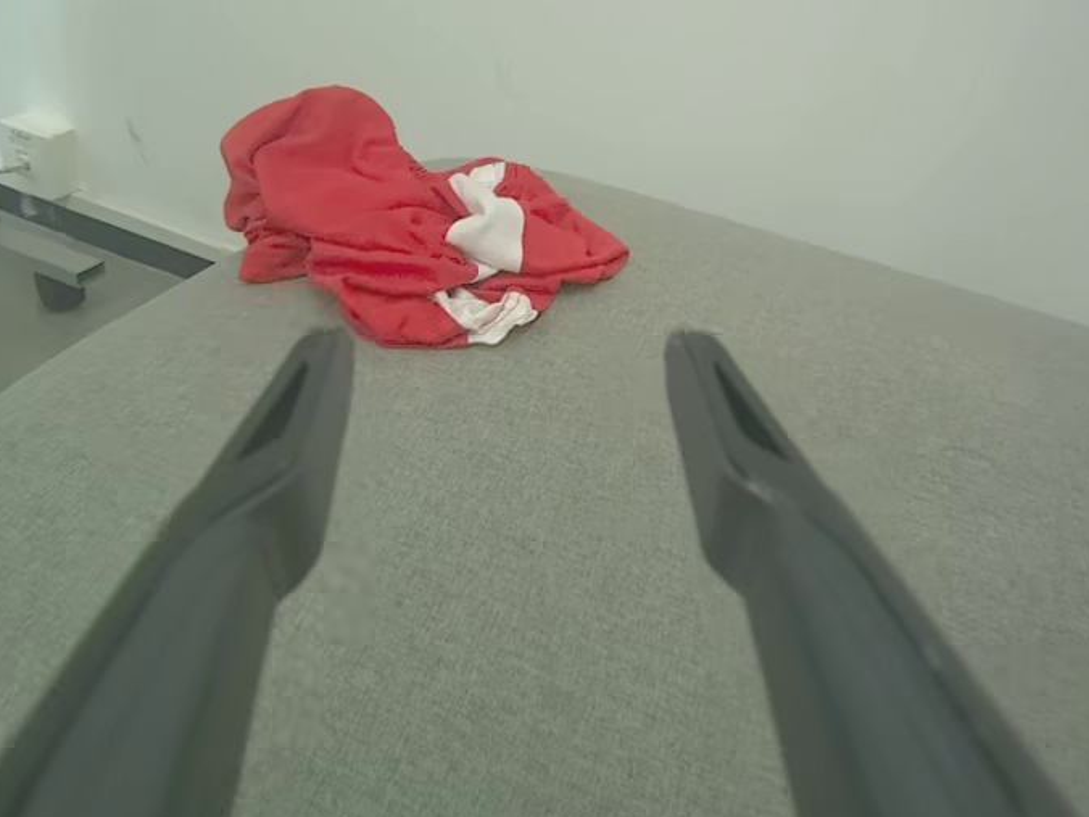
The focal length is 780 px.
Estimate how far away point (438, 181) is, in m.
0.422
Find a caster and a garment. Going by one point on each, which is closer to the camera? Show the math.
Caster: at (63, 295), depth ~ 91.7 cm
Garment: at (414, 219), depth ~ 39.0 cm
Depths: 39.0 < 91.7
Closer to the camera: garment
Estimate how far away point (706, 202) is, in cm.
73.5
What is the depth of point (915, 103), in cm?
64.2
